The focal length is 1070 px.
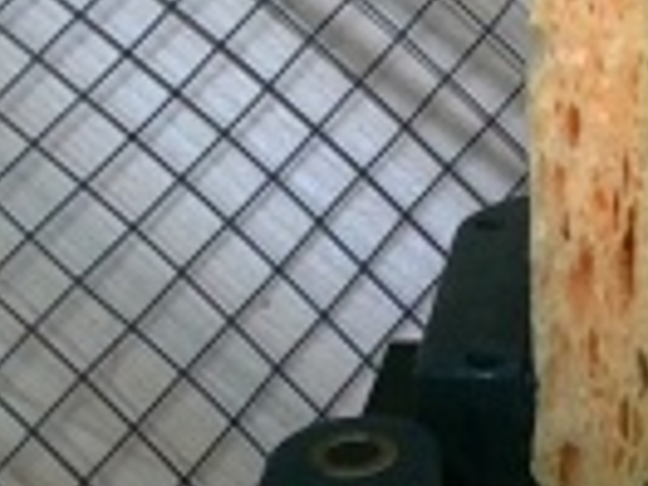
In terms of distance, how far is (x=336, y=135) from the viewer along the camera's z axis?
22.0 cm

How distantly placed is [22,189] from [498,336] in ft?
0.539

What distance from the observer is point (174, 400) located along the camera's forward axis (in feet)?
0.700

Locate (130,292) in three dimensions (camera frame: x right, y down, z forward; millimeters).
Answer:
(-35, 9, 219)

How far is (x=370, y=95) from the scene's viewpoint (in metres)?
0.219

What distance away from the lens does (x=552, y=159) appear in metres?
0.074

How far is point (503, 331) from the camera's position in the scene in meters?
0.079

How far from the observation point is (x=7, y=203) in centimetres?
22.7

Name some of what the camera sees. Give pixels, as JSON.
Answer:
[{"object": "wire basket", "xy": [51, 144]}]

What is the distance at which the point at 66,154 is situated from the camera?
0.227m

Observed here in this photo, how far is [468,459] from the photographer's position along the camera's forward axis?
0.076m

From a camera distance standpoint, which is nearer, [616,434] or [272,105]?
[616,434]

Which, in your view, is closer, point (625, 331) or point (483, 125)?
point (625, 331)

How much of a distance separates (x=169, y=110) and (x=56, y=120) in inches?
0.85

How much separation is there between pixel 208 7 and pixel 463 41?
5.2cm

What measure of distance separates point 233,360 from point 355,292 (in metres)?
0.026

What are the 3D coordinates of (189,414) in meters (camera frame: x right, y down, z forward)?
(-0.024, 0.032, 0.212)
